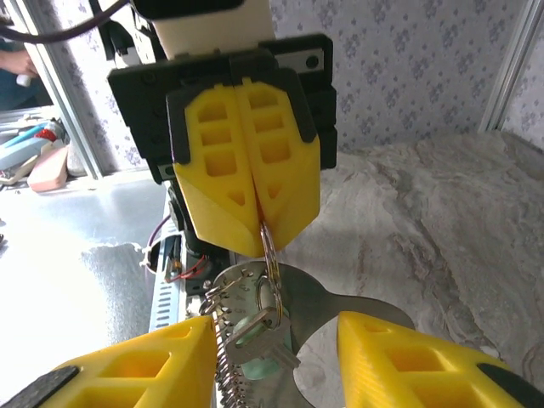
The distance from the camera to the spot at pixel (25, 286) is 52.8 cm.
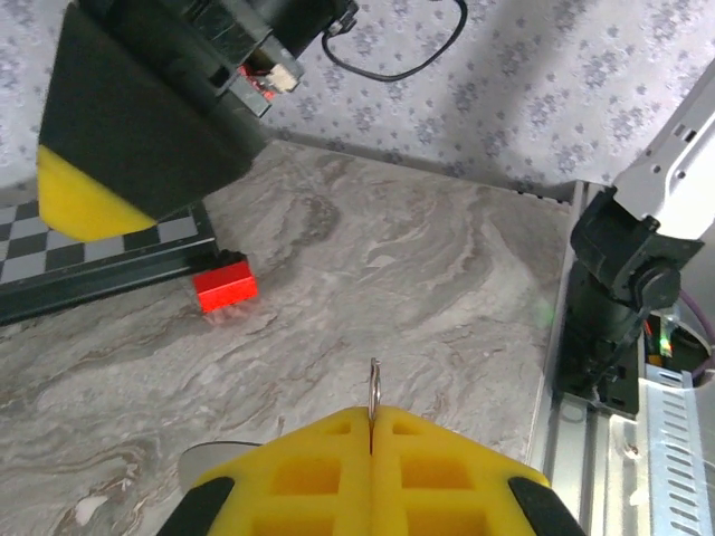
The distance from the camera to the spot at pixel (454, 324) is 45.8 cm.
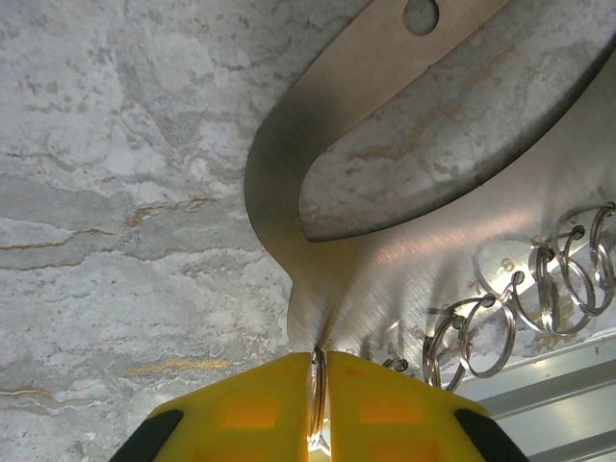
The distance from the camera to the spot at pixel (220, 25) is 8.1 cm.
